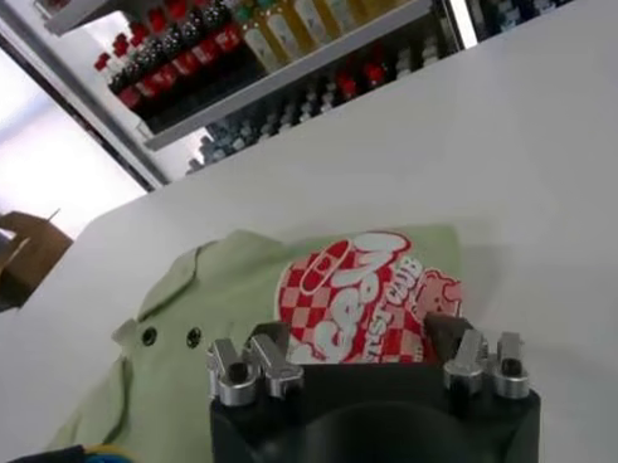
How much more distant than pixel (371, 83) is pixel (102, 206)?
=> 154.1cm
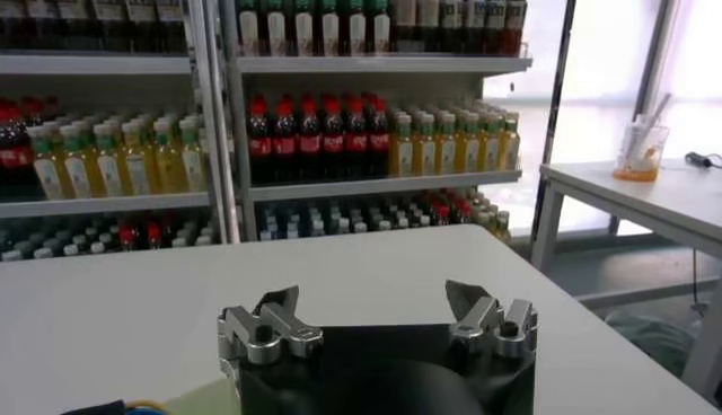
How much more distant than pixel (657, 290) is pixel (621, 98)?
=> 66.5cm
